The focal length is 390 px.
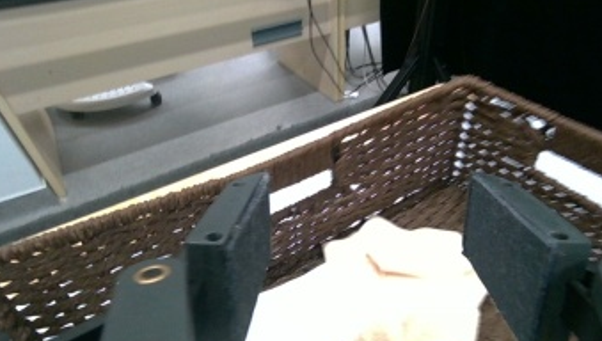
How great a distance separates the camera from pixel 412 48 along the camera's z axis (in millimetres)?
1443

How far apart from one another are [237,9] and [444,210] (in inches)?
49.19

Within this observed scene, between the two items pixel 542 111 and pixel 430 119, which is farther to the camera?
pixel 430 119

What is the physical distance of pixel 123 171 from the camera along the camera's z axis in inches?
59.09

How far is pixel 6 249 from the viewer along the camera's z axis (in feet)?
0.69

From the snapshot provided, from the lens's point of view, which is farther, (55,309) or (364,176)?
(364,176)

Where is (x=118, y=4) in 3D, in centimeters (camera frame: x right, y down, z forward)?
(-55.4, -50.6, 122.3)

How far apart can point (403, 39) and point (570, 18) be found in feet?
1.92

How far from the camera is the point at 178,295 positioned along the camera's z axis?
0.06 m

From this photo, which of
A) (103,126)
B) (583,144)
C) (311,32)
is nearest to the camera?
(583,144)

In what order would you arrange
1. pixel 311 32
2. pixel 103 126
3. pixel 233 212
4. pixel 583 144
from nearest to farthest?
pixel 233 212, pixel 583 144, pixel 311 32, pixel 103 126

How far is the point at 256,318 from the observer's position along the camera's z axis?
286 millimetres

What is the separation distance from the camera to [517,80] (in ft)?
4.37

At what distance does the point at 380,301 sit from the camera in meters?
0.28

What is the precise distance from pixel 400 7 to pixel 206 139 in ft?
3.04

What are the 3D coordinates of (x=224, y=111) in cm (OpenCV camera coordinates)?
(-34.3, -27.0, 179.2)

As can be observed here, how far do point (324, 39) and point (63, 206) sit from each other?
45.87 inches

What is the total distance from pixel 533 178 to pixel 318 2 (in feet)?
4.59

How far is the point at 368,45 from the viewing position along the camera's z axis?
72.31 inches

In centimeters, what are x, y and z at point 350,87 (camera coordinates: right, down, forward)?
(23.9, -39.1, 182.8)

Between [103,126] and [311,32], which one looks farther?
[103,126]

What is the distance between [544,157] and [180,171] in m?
1.34

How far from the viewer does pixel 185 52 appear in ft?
4.59
